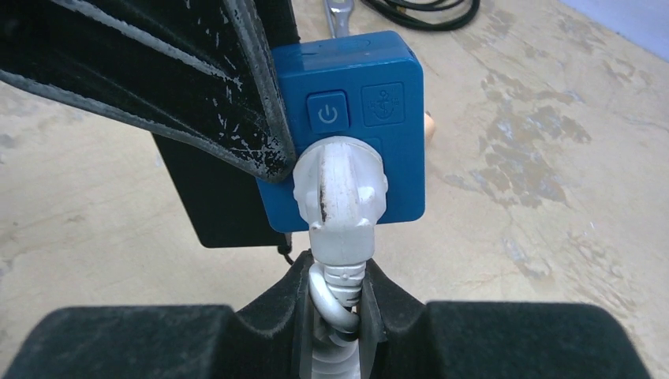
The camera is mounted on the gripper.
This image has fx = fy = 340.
distance camera the white plug seen at column 339, row 185

Looks like 0.100 meters.

How far into the scene is the spot at pixel column 87, row 22, counting from the camera?

About 0.078 meters.

does the camera sit more than 0.5 meters from the spot at pixel column 621, row 163
True or false?

False.

